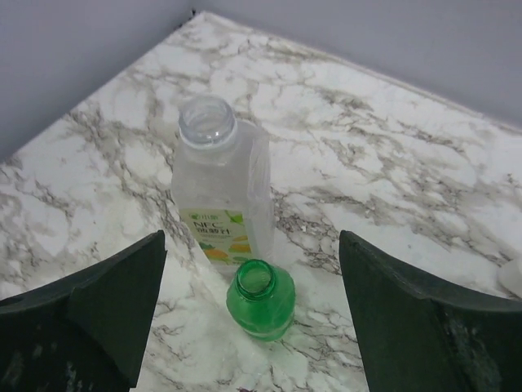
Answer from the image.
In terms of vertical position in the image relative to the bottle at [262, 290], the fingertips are further up.
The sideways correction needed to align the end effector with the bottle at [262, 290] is 5mm to the right.
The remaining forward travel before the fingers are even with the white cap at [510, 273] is 74mm.
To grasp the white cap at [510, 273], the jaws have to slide right.
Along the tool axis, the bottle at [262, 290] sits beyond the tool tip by 17mm.
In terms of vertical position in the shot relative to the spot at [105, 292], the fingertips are further up.
